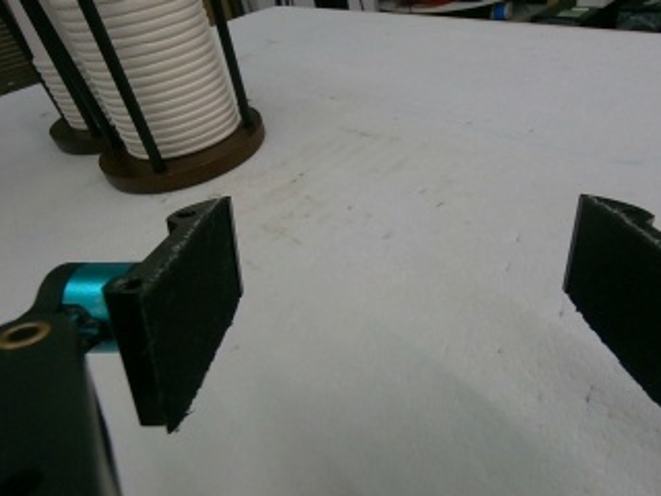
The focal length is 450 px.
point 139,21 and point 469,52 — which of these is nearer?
point 139,21

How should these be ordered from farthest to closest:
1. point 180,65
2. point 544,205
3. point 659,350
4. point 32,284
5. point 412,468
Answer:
1. point 180,65
2. point 32,284
3. point 544,205
4. point 412,468
5. point 659,350

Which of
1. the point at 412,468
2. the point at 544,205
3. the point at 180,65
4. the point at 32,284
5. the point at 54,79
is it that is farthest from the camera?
the point at 54,79

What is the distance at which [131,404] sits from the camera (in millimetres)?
156

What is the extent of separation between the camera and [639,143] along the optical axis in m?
0.219

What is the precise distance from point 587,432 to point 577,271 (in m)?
0.050

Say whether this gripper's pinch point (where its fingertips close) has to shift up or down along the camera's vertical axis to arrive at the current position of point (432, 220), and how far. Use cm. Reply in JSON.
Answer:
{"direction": "up", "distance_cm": 1.9}

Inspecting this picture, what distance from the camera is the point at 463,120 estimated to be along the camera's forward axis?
0.274 metres

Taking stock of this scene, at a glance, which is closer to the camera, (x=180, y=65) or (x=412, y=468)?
(x=412, y=468)

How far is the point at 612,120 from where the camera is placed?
0.792 ft

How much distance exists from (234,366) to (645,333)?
12.7 centimetres

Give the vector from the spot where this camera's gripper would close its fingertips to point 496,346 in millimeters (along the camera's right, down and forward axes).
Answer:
(37, 26, 34)

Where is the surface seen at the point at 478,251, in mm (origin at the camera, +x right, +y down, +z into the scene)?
(61, 1, 182)

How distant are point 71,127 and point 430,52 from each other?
29.7 cm

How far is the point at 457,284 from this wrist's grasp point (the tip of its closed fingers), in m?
0.067

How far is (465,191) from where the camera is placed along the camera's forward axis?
0.216 meters

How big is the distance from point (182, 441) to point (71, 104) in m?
0.289

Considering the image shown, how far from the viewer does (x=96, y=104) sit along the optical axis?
0.299 metres

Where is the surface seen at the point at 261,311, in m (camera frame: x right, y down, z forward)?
(-0.027, 0.025, 0.181)

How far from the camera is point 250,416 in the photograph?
0.476 ft

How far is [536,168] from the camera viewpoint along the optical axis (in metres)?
0.220

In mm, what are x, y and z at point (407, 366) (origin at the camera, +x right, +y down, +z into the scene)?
(26, 39, 147)

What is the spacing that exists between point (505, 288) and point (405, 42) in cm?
33.3

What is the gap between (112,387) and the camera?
6.53 inches

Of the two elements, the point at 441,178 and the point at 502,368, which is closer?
the point at 502,368

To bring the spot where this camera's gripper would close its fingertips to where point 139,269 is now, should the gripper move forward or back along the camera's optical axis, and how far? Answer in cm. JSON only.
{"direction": "back", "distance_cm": 3.5}

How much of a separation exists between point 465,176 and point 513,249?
0.060 m
